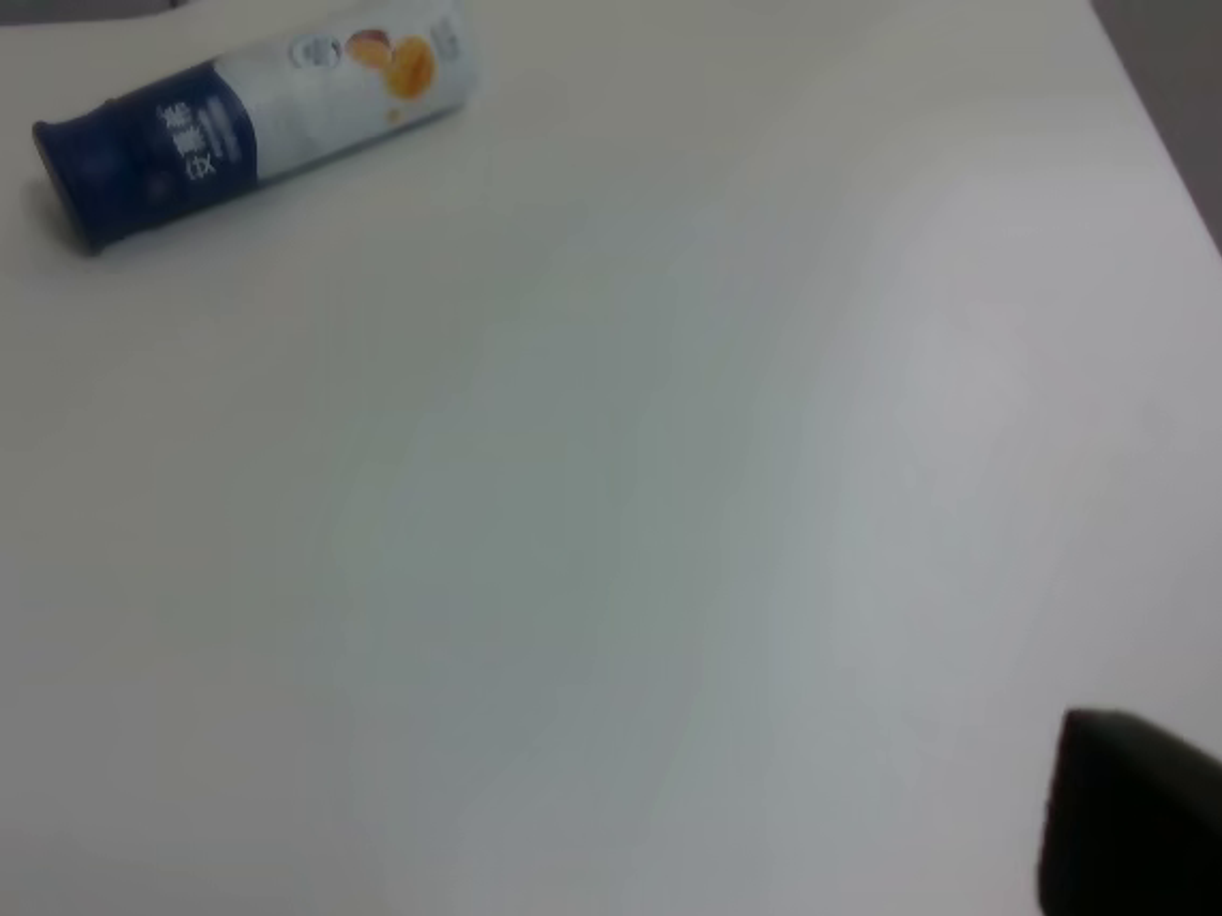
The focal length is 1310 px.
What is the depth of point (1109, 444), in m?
0.470
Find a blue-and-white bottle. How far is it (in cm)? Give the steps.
Position in the image: (247, 116)
Endpoints: (57, 191), (470, 39)
Apparent span = √((470 − 57)² + (191 − 39)²) = 440 px
Real span ≈ 17.2 cm
Distance = focal length × real span ÷ apparent span = 1310 × 17.2 ÷ 440 = 51.2 cm
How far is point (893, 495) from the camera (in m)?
0.457
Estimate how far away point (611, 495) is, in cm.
45.5
